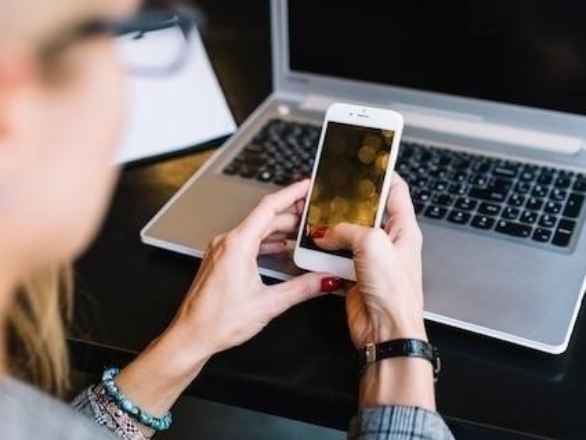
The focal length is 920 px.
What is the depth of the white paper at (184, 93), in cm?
106.2
